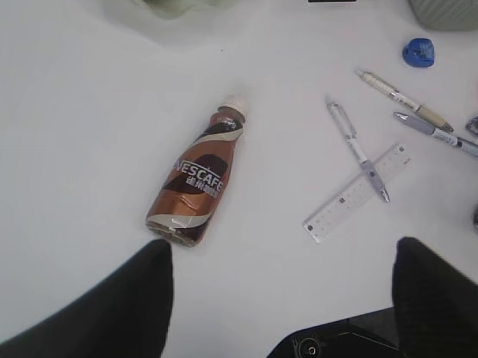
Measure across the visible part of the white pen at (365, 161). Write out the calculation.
Actual size ~ 14.0 cm
Opposite edges: (331, 101), (388, 202)
Size in the image = sqrt((388 - 331)**2 + (202 - 101)**2) = 116 px
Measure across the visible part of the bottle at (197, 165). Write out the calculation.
Actual size ~ 5.3 cm
Opposite edges: (180, 157), (228, 181)
Size in the image = sqrt((228 - 180)**2 + (181 - 157)**2) = 54 px
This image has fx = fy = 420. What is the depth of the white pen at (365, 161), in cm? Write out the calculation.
Distance from the camera = focal length * actual size / size in the image = 420 * 14.0 / 116 = 50.7 cm
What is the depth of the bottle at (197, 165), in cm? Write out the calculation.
Distance from the camera = focal length * actual size / size in the image = 420 * 5.3 / 54 = 41.2 cm
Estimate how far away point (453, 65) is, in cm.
59.1
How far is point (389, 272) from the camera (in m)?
0.48
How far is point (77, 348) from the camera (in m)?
0.07
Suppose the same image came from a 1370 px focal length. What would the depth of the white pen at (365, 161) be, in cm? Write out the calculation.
Distance from the camera = focal length * actual size / size in the image = 1370 * 14.0 / 116 = 165.3 cm
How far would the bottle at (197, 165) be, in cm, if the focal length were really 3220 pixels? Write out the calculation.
Distance from the camera = focal length * actual size / size in the image = 3220 * 5.3 / 54 = 316.0 cm
